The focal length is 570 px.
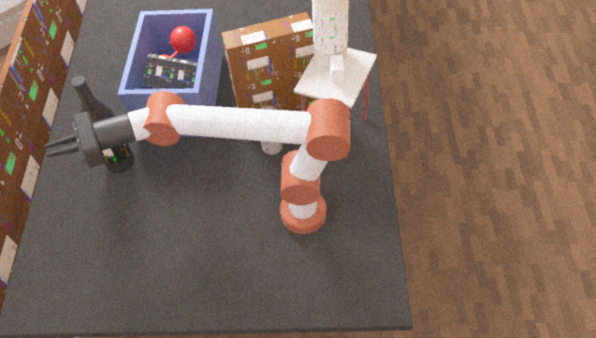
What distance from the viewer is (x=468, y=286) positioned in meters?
1.947

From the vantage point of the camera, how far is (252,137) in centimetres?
113.0

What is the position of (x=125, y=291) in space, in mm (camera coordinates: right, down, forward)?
(-387, 276, 1259)

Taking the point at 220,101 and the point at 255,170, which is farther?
the point at 220,101

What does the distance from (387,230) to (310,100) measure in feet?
1.323

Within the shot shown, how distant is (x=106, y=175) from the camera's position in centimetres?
144.5

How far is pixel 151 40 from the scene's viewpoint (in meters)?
1.592

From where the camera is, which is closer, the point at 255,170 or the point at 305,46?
the point at 305,46

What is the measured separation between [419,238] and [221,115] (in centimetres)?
114.2

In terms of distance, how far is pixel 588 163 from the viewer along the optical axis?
2206 millimetres

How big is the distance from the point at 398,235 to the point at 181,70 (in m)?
0.673

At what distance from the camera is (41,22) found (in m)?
1.738

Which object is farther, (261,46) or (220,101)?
(220,101)

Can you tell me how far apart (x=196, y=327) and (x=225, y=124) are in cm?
43.9

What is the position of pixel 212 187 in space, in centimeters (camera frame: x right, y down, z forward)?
(-21.2, 4.6, 140.7)

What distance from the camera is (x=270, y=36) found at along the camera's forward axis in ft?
4.233

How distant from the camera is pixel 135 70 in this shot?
146.0cm

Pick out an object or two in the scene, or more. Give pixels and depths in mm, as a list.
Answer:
- box (168,72): 1438 mm
- block (336,68): 1265 mm
